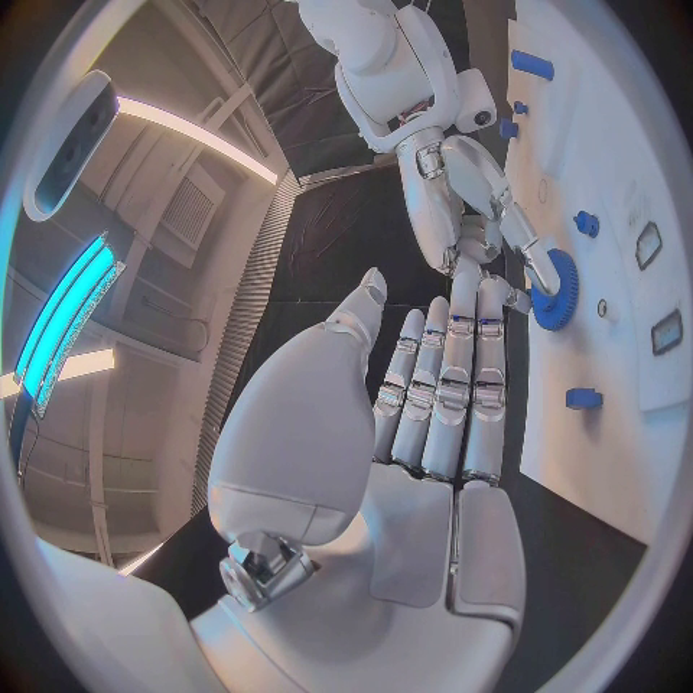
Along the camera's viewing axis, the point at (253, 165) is 1.3 meters out.
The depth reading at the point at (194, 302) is 1.5 meters.
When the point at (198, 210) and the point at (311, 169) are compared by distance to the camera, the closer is the point at (311, 169).
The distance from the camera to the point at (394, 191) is 0.9 meters.
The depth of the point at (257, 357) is 1.1 meters.
